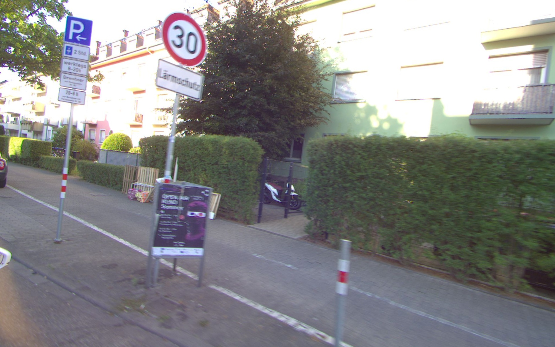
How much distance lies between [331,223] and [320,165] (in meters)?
1.27

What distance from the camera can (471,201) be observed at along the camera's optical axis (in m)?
4.74

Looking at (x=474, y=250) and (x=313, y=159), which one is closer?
(x=474, y=250)

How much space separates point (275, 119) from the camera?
1179 cm

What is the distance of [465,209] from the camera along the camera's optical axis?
4.79 meters

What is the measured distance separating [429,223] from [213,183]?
5.69 meters

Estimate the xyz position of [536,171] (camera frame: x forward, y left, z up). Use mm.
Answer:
(4258, -3845, 133)

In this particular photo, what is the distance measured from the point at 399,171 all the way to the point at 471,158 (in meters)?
1.18

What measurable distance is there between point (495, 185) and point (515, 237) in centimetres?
84

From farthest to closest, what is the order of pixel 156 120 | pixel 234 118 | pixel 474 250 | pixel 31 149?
1. pixel 156 120
2. pixel 31 149
3. pixel 234 118
4. pixel 474 250

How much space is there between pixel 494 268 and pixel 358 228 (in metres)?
2.38

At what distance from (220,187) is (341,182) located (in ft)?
12.2

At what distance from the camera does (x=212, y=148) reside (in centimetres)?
832

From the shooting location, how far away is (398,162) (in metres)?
5.41

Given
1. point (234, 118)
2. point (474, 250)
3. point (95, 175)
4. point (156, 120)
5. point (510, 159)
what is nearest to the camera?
point (510, 159)

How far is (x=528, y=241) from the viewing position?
449 cm

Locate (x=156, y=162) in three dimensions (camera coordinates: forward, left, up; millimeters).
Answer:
(10140, 4332, 646)

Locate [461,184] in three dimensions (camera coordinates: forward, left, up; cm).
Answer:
(477, -305, -5)

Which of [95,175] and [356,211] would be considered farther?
[95,175]

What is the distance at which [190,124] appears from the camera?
12298 millimetres

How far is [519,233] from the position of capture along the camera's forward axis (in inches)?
180

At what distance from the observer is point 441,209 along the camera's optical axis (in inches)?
198

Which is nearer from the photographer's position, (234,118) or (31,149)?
(234,118)
